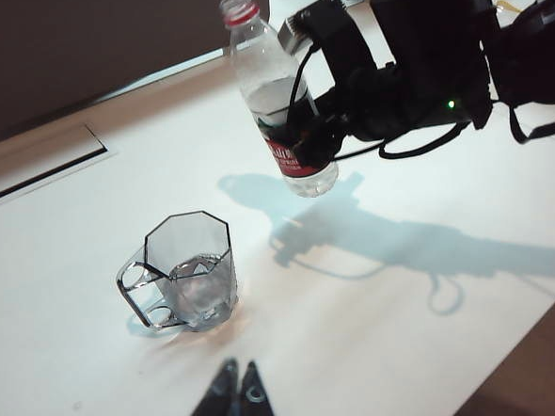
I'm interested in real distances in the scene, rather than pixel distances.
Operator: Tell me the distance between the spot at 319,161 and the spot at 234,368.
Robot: 214 millimeters
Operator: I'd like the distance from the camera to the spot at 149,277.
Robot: 373 millimeters
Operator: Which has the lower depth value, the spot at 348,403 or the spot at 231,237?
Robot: the spot at 348,403
